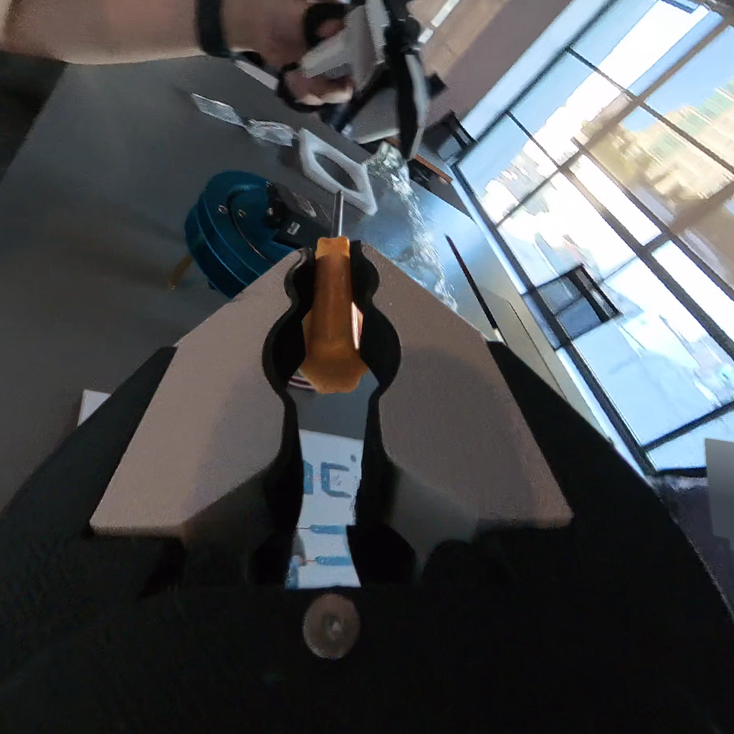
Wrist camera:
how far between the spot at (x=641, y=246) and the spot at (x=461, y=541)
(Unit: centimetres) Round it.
436 cm

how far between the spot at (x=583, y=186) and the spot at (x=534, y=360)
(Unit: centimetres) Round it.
418 cm

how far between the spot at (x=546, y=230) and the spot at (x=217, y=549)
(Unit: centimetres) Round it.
485 cm

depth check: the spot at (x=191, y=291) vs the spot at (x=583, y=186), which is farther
The spot at (x=583, y=186)

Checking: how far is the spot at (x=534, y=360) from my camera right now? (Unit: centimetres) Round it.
73 cm

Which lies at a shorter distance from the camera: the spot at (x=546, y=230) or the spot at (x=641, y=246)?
The spot at (x=641, y=246)

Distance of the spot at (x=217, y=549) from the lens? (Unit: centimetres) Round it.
6 cm

